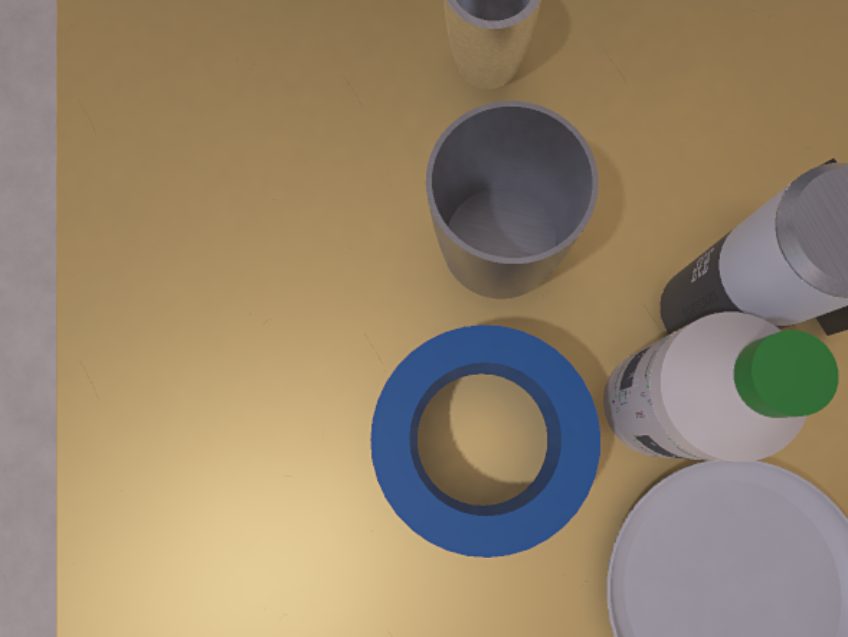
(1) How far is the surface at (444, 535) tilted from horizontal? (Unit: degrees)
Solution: 0
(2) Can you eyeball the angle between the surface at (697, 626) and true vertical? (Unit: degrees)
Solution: 90
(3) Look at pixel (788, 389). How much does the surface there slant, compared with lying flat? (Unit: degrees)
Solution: 0
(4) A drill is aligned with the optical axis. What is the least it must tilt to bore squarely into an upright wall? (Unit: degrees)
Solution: 77
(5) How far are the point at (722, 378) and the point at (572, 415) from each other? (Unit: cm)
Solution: 8
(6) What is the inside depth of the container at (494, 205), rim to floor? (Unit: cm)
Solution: 8
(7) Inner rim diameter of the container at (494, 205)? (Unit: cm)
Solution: 8
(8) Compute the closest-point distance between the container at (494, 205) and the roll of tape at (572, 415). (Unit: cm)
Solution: 2
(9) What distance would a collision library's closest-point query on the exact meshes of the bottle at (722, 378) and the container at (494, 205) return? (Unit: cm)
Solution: 6
